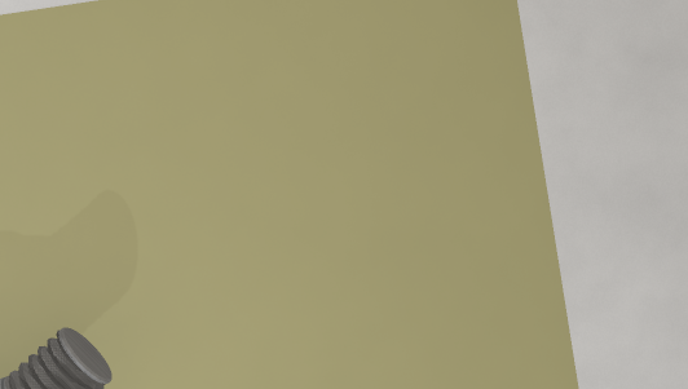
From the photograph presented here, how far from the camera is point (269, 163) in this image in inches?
10.28

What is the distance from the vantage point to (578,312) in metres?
0.298

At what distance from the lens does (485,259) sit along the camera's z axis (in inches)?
11.26

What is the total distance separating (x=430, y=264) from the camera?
0.280 m

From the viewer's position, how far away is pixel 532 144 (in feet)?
0.949

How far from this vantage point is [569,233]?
0.296 m

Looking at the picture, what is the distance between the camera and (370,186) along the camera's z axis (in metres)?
0.272

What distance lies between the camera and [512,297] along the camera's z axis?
0.290m
